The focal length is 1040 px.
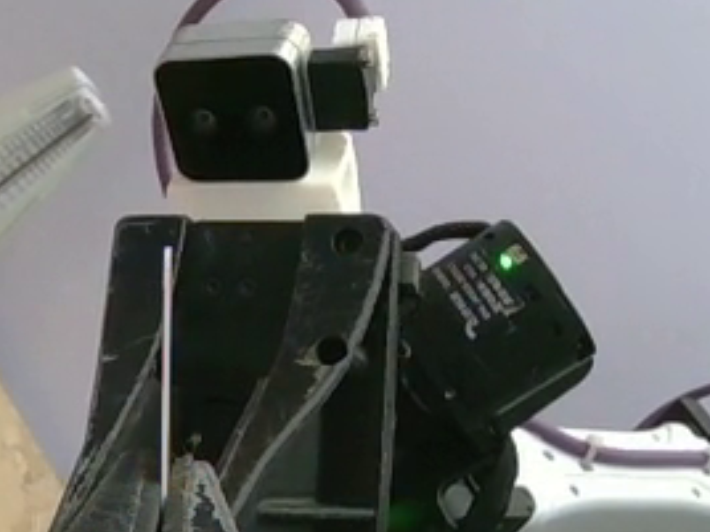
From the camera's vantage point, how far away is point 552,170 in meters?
0.80

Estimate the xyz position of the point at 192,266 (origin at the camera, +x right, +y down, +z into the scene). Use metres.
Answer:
(-0.044, 0.000, 0.275)

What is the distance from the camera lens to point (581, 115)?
2.602 ft

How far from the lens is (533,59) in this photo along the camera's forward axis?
0.79 m

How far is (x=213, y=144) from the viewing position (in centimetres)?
29.6

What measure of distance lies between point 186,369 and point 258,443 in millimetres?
50

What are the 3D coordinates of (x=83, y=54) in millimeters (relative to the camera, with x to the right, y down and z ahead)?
(-213, -166, 796)

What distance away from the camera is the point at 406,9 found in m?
0.79

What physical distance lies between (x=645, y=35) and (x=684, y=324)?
0.700 feet

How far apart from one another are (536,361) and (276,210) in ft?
0.34

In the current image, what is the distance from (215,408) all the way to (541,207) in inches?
22.20

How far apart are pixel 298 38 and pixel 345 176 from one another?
42mm

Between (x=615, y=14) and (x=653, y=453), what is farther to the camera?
(x=615, y=14)

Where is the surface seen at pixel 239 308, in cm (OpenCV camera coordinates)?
(-3.1, 1.1, 27.2)

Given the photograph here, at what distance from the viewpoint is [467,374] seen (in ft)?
1.12

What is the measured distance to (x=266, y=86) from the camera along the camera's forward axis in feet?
0.93

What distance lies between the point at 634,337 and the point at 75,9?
19.50 inches

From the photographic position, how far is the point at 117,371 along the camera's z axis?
0.819 ft

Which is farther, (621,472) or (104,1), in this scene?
(104,1)

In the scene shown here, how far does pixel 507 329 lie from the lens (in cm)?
34.3
